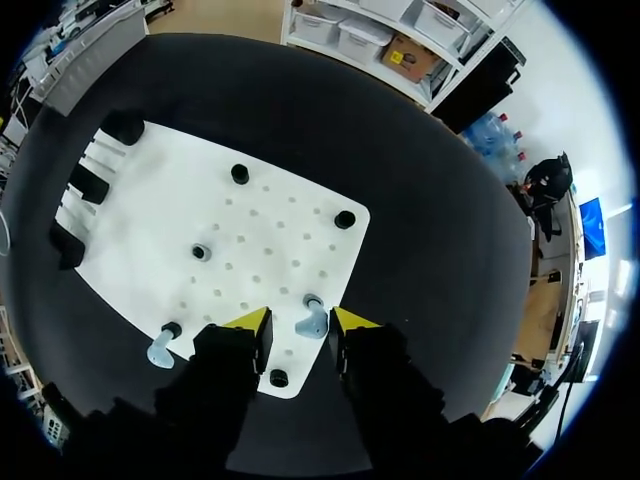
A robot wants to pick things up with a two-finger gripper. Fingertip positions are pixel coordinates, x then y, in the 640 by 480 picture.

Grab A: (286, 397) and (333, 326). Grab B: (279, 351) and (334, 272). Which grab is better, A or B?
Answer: B

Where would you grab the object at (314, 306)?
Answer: [[283, 297], [330, 325]]

